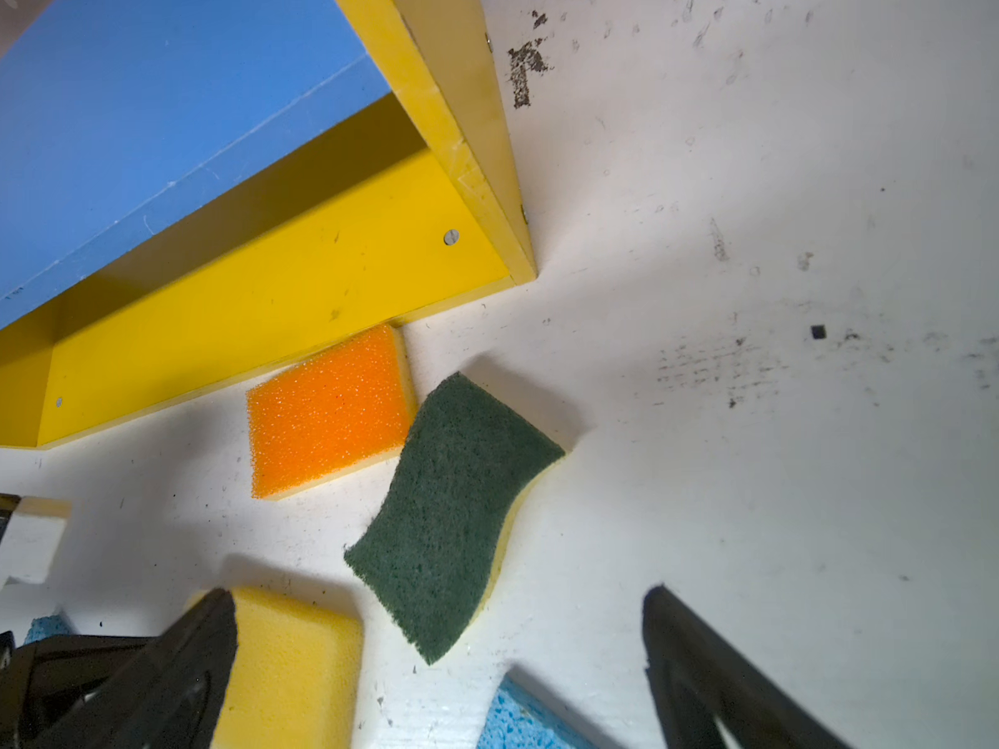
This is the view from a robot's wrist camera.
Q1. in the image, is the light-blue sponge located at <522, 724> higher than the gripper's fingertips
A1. No.

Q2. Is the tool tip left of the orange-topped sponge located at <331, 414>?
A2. No.

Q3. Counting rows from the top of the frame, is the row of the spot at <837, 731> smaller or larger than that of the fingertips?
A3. Larger.

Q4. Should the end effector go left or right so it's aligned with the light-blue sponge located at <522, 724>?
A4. Right.

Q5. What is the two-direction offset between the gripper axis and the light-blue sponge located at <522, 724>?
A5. Right: 3.4 centimetres, down: 11.3 centimetres.

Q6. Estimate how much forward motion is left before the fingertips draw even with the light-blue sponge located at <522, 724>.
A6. 3.3 centimetres.

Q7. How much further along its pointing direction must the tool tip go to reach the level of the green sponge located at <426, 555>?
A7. 8.0 centimetres.

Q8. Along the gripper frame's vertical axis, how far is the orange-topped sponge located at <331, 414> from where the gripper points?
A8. Down: 4.6 centimetres.

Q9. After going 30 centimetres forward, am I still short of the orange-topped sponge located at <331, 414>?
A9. No.

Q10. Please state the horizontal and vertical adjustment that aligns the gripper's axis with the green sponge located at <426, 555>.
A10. Left: 0.7 centimetres, down: 7.5 centimetres.

